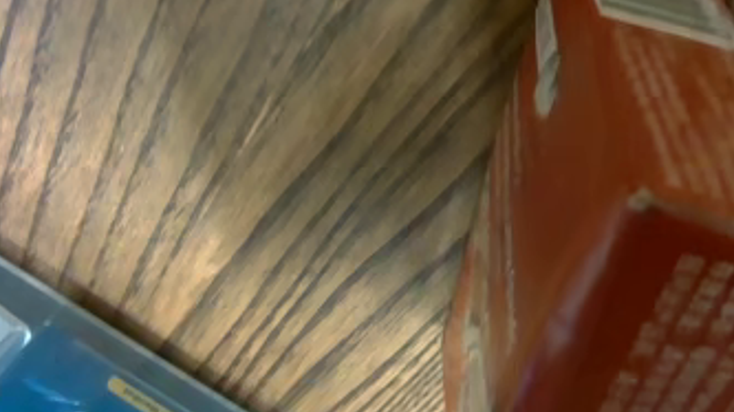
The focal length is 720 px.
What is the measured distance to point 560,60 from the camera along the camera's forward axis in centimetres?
8.7

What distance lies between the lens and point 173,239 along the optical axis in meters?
0.158

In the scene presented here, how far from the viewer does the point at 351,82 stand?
0.129 metres

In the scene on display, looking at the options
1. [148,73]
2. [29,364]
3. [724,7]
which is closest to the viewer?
[724,7]

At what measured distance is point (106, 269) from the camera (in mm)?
168

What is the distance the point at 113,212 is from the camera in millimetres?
158

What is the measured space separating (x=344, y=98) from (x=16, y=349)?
0.090 meters

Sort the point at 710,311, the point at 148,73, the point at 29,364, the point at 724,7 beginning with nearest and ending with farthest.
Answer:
the point at 710,311
the point at 724,7
the point at 148,73
the point at 29,364

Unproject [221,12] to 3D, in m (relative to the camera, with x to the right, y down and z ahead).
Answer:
(-0.024, -0.033, 0.128)

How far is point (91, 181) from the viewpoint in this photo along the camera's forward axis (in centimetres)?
15.4

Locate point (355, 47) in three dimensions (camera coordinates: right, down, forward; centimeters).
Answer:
(-0.1, -2.7, 12.5)

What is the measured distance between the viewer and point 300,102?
13.3 centimetres

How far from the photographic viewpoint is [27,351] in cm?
16.1

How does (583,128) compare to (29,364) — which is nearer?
(583,128)

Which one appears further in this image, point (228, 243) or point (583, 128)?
point (228, 243)

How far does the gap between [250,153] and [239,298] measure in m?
0.038

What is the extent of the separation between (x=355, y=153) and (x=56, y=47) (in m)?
0.057

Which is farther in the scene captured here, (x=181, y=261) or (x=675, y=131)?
(x=181, y=261)

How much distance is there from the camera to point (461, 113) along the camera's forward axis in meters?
0.127

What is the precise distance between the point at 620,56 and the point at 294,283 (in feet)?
0.332

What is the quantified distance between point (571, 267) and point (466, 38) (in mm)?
70

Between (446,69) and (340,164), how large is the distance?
29 mm

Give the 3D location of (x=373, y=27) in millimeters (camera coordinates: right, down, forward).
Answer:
(2, -30, 122)
